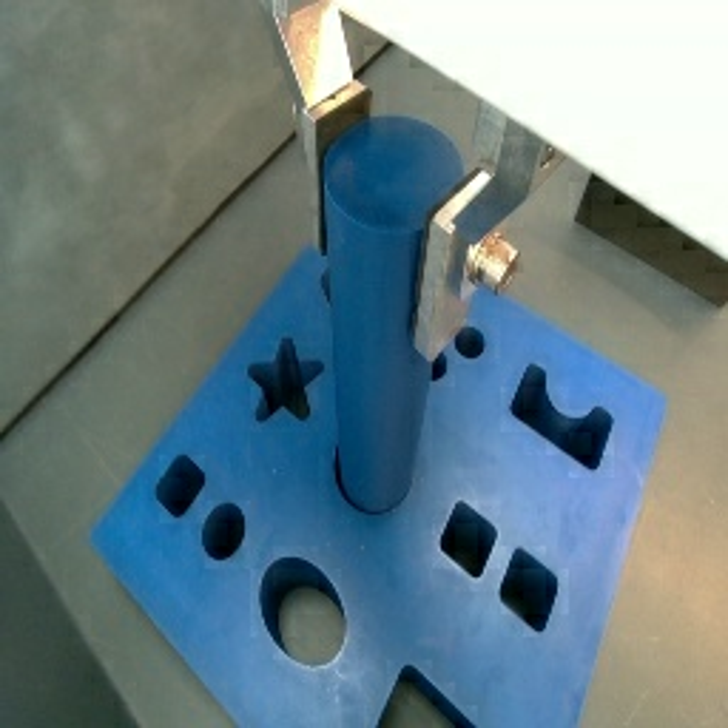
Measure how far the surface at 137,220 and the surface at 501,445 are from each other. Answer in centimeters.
30.3 cm
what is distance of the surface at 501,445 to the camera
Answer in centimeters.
24.2 cm
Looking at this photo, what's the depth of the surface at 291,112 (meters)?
0.428 m
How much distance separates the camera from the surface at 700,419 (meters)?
0.299 m
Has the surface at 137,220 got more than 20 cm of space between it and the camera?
yes
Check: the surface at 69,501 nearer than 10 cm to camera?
no
